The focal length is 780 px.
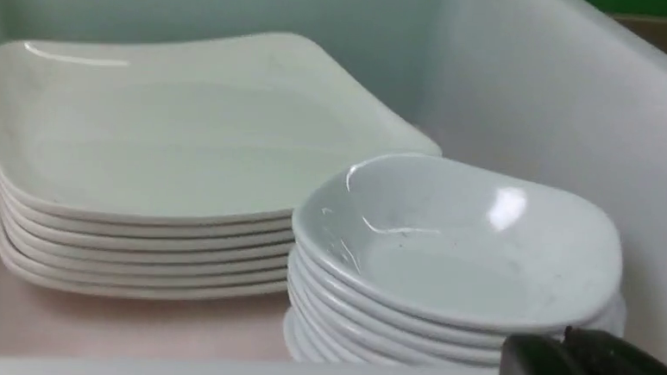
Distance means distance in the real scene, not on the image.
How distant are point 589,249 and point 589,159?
0.078m

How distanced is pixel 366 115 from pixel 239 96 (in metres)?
0.092

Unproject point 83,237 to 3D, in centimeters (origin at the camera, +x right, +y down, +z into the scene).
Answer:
(-11.5, 2.3, 35.0)

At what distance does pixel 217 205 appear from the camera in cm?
39.4

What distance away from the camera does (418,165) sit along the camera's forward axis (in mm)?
363

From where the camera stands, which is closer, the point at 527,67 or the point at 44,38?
the point at 527,67

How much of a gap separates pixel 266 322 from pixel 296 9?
0.917 feet

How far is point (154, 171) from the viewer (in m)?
0.419

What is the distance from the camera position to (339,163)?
44.6 cm

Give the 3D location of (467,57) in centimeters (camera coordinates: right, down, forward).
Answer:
(9.2, -9.0, 54.9)

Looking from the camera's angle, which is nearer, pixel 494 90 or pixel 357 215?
pixel 357 215

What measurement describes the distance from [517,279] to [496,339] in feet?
0.266

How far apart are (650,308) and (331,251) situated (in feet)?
0.439

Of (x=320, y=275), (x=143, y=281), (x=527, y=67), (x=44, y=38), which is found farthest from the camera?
(x=44, y=38)

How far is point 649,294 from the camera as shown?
0.334m

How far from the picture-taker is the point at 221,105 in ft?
1.653

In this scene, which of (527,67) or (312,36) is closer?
(527,67)

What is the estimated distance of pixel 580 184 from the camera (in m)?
0.395

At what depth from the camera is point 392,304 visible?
0.900 feet

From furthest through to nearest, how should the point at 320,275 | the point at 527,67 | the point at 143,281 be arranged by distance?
the point at 527,67 > the point at 143,281 > the point at 320,275

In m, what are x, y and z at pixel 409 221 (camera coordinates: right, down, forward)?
(0.034, 0.016, 0.356)

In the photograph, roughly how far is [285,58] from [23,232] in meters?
0.247

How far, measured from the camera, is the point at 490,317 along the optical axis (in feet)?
0.853
